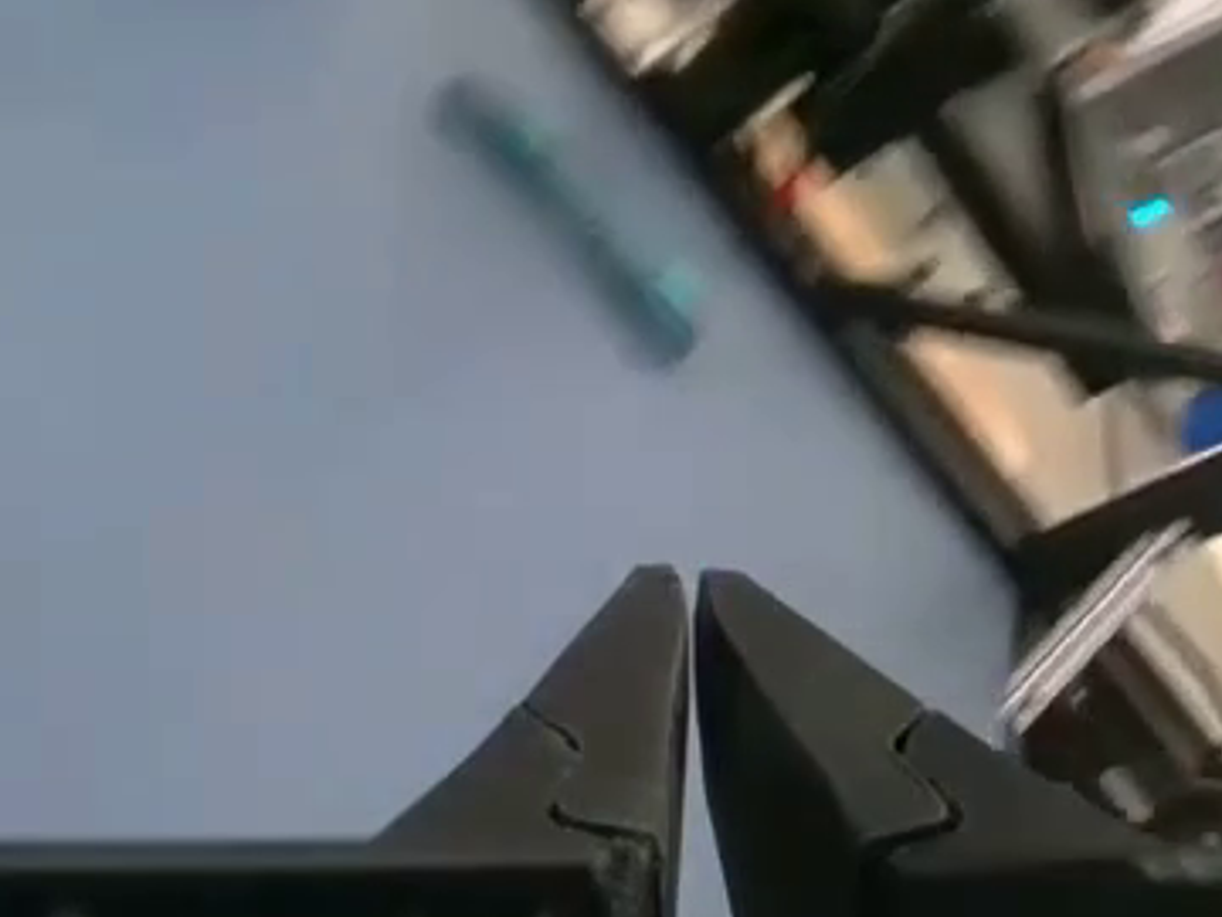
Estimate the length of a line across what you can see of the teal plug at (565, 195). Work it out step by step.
Physical span: about 18.4 cm
Edges: (460, 78), (694, 338)
Apparent span = sqrt((694 - 460)^2 + (338 - 78)^2) = 350 px
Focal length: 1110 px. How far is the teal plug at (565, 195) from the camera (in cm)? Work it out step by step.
Depth = focal length * physical span / apparent span = 1110 * 18.4 / 350 = 58.4 cm
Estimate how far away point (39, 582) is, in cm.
28.7
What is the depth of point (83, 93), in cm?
38.4
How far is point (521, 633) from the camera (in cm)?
42.1
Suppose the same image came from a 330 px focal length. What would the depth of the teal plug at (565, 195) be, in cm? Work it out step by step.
Depth = focal length * physical span / apparent span = 330 * 18.4 / 350 = 17.3 cm
